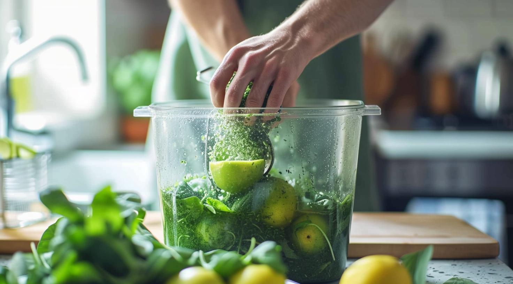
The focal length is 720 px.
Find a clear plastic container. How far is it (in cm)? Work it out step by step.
Pixel: (255, 194)
Edges: (156, 157), (351, 198)
Apparent size = √((351 − 156)² + (198 − 157)²) = 199 px
Physical size ≈ 21.9 cm
Distance from the camera = focal length × physical size / apparent size = 720 × 21.9 / 199 = 79.2 cm
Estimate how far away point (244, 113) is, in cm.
77.1
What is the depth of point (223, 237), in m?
0.788
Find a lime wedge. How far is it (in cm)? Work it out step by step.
Pixel: (236, 174)
Edges: (212, 176), (263, 171)
Apparent size = √((263 − 212)² + (176 − 171)²) = 51 px
Physical size ≈ 5.6 cm
Distance from the camera = focal length × physical size / apparent size = 720 × 5.6 / 51 = 79.1 cm
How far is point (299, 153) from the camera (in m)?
0.794
